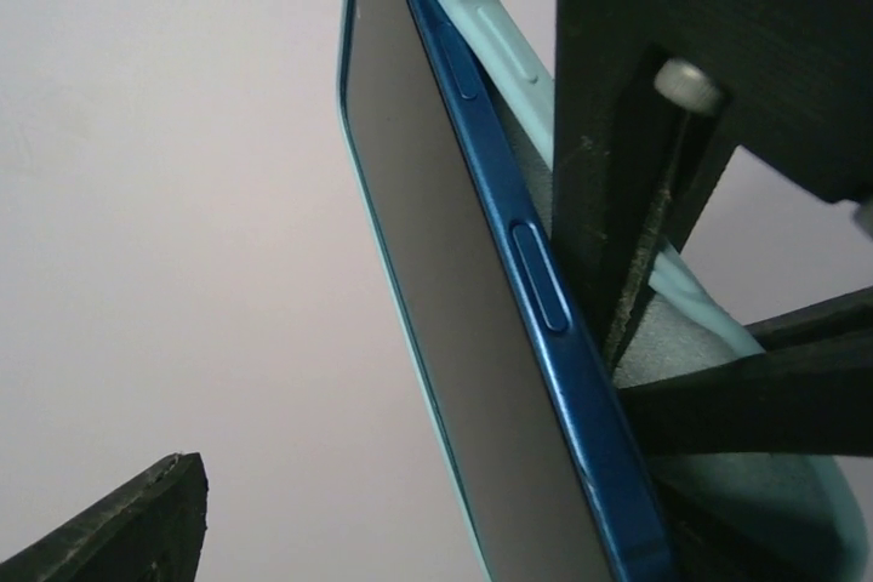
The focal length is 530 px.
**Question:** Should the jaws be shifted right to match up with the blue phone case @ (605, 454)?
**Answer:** yep

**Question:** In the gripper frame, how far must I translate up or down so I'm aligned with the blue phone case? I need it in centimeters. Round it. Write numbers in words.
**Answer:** two centimetres up

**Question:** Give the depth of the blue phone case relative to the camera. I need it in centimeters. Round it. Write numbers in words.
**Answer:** seven centimetres

